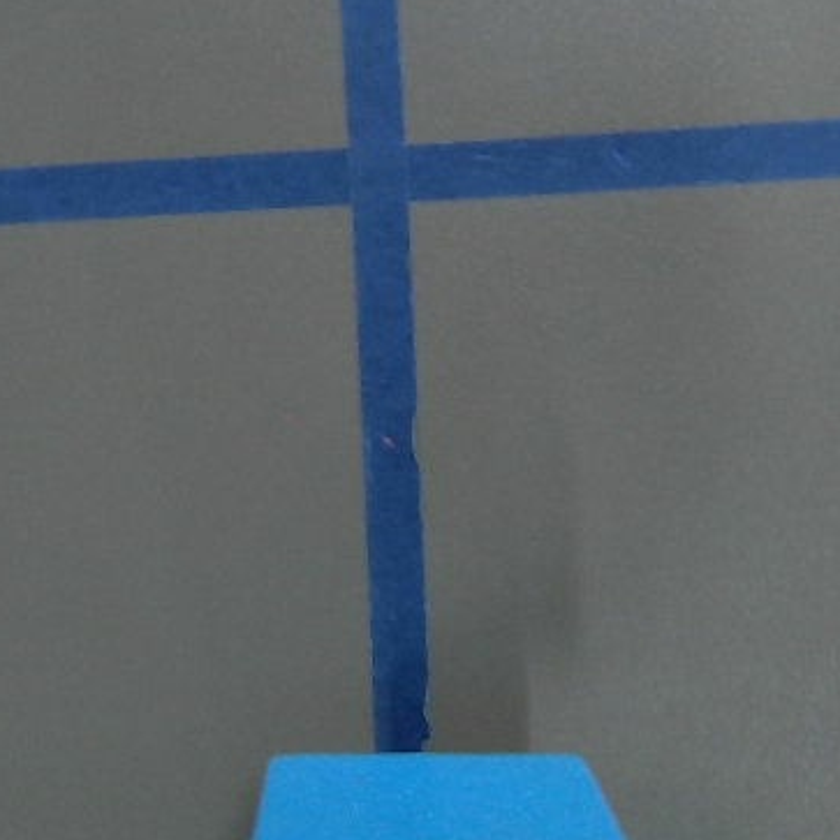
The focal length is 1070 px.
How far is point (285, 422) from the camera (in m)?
0.191
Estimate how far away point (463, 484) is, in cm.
18.9
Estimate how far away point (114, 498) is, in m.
0.193
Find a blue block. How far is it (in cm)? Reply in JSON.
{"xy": [339, 815], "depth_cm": 14.2}
